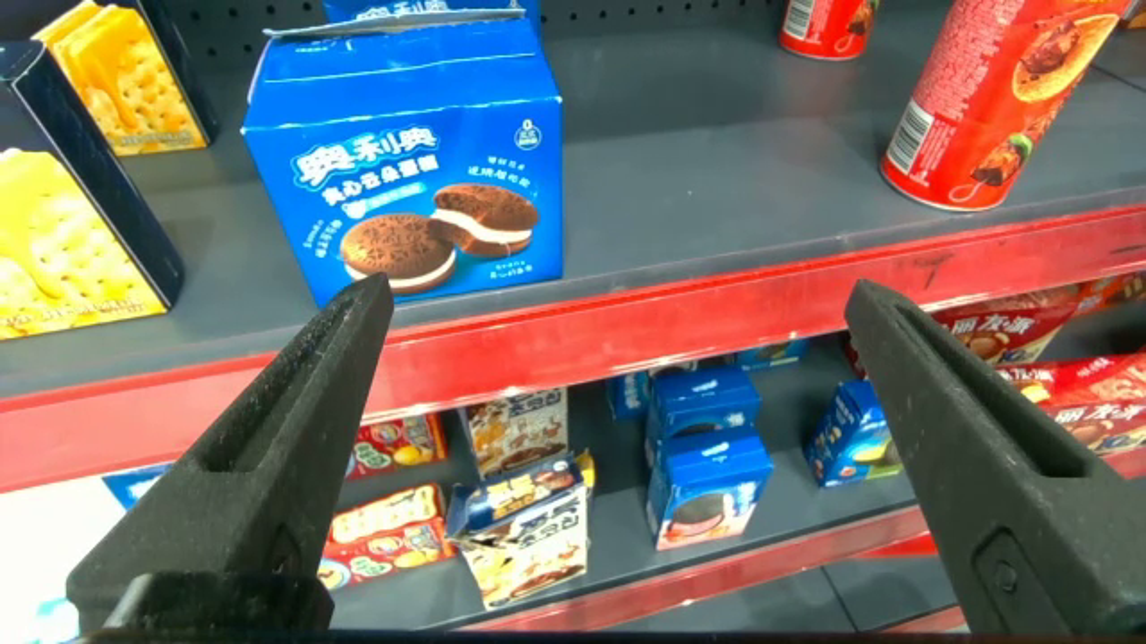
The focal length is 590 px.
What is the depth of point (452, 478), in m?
0.643
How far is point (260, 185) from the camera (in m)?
0.329
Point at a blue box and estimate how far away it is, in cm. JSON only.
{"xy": [403, 115], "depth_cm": 20.3}
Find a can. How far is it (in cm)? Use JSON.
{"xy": [1016, 45], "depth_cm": 25.8}
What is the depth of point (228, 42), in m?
0.418
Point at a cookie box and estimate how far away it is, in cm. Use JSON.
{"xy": [713, 466], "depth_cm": 52.6}
